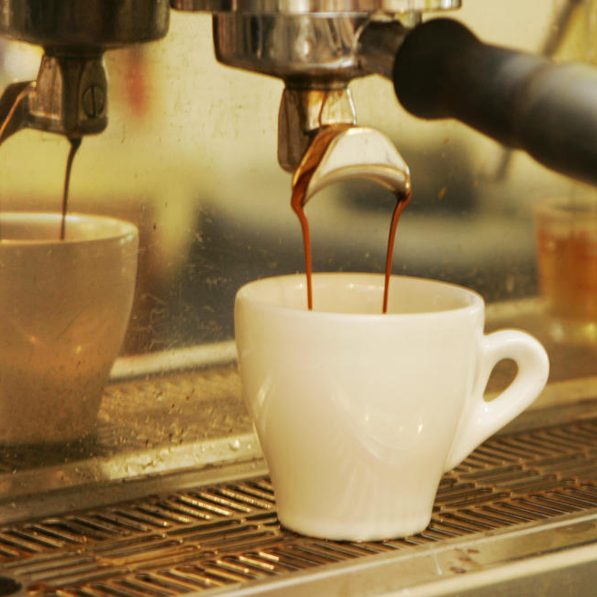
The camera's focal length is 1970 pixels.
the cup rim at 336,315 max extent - 6.9cm
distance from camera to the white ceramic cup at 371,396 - 53.4cm
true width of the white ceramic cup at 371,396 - 7.4cm
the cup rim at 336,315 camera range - 53.4cm
